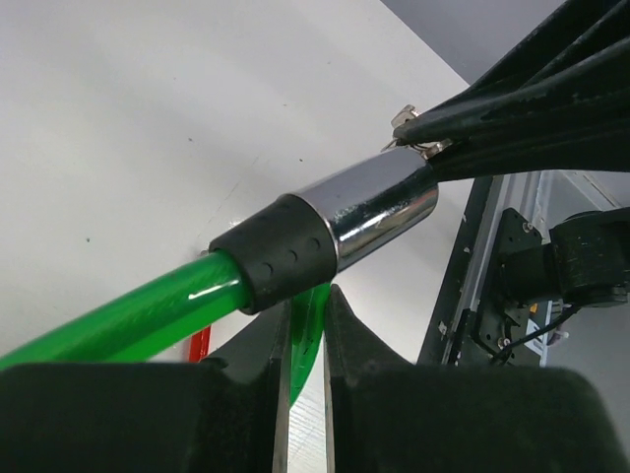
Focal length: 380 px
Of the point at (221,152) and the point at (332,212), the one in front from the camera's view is the point at (332,212).
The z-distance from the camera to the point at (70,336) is 6.3 centimeters.
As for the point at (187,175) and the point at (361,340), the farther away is the point at (187,175).
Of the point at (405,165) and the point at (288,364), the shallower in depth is the point at (288,364).
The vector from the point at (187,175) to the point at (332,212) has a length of 26.9 centimeters.
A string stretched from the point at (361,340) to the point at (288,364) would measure 2.2 centimeters.
